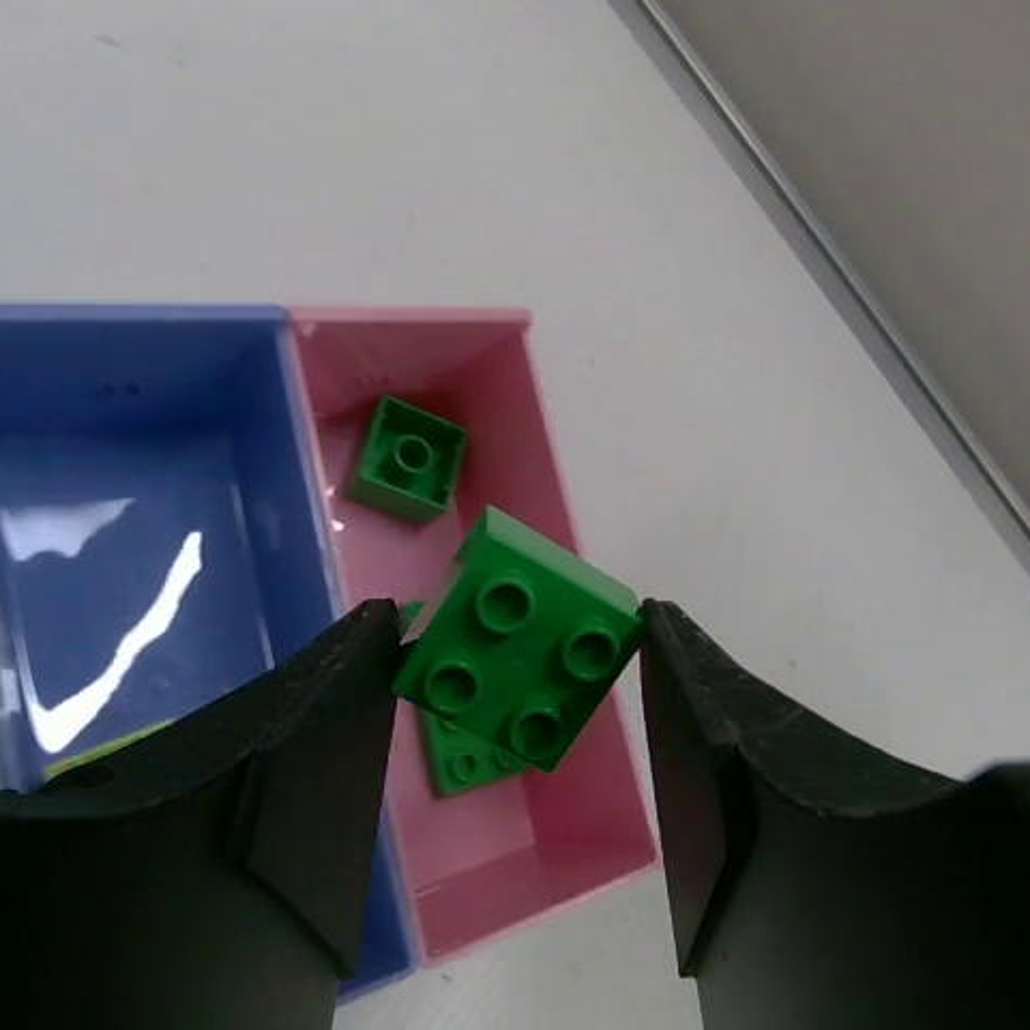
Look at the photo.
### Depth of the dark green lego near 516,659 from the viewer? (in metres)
0.132 metres

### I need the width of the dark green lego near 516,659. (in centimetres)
3.0 centimetres

